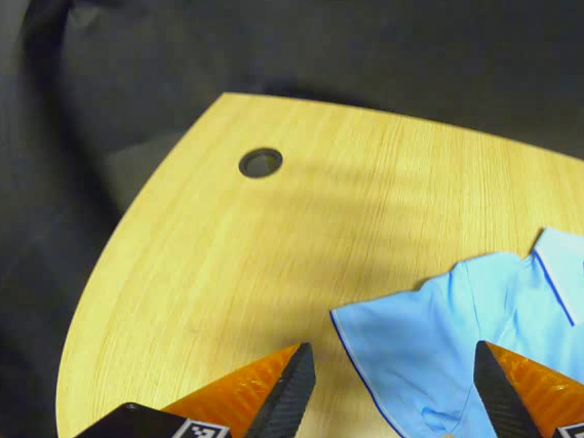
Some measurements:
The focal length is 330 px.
Depth-wise, point column 457, row 174 or point column 275, row 119: which comes first? Point column 457, row 174.
Locate the light-blue short-sleeved polo shirt and estimate the distance from the camera (inches). column 550, row 327, 9 in
Need to know if the pale wooden table at pixel column 232, row 276 is further from the camera than point column 435, row 395. Return a boolean. True
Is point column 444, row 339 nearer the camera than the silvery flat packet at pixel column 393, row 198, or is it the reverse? I can't tell, because I don't see any silvery flat packet.
